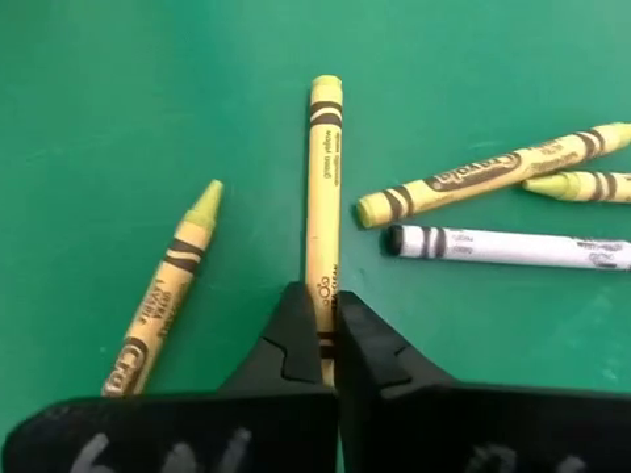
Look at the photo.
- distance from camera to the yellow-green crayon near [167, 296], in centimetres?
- It's about 10.3 cm away.
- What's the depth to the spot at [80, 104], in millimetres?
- It's about 110 mm away.
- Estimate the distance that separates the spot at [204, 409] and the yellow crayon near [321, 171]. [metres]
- Estimated: 0.086 m.
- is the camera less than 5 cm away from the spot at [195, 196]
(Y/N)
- N
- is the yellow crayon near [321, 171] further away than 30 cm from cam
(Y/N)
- N
